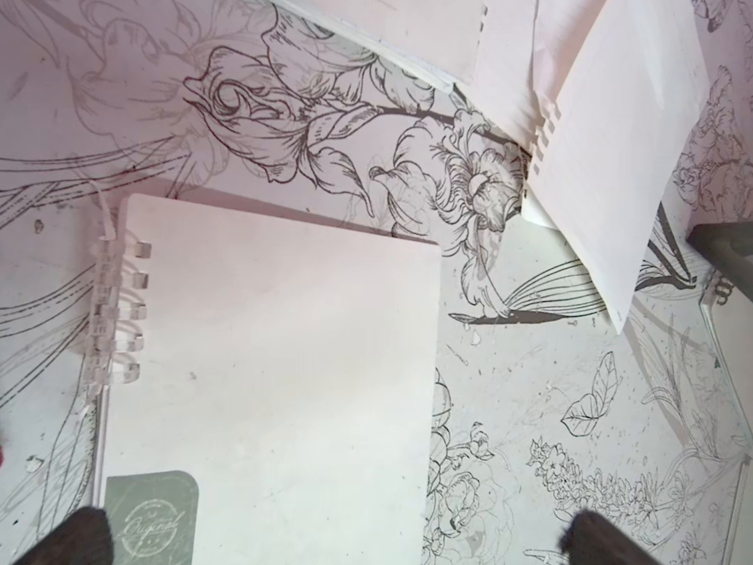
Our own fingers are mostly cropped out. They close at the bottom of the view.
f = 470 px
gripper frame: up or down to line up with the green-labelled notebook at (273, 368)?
Down
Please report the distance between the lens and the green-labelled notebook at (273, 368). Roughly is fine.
19 centimeters
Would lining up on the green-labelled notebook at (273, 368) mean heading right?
No
